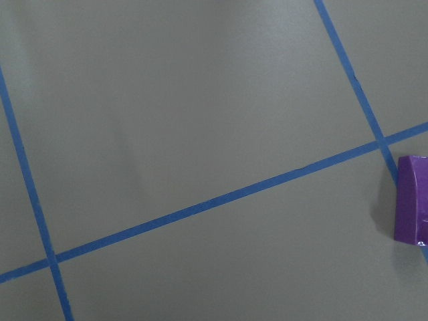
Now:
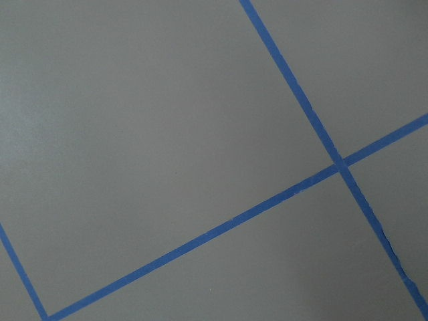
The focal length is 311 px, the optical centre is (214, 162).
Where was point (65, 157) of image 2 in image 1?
out of view
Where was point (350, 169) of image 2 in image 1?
[62, 265]
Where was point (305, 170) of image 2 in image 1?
[22, 259]
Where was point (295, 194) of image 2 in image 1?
[9, 280]
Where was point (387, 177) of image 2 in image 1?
[92, 279]
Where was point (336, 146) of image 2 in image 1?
[55, 241]
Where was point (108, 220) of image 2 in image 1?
out of view
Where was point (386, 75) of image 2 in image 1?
[111, 184]
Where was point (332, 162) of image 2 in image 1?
[47, 256]
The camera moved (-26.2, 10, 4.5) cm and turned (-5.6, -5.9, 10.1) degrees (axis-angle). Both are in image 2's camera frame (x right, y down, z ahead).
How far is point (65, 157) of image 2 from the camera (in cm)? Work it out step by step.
Same point in image 1: out of view, so can't triangulate
Estimated depth ≈ 38.1 cm
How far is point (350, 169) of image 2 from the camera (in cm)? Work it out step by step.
Same point in image 1: (62, 265)
Lens distortion: small
With the camera's turn undone = (62, 265) rotated by (5.6, 5.9, -10.1) degrees = (120, 249)
Shift in x = 120 − 350 = -230 px
Pixels from centre = 120 − 214 = -94 px
Depth = (focal length × move right − pixels from centre × move ahead) / shift = (311 × (-26.2) − (-94) × 4.5) / (-230) = (-8148.2 − (-423)) / (-230) = -7725.2 / (-230) = 33.6 cm
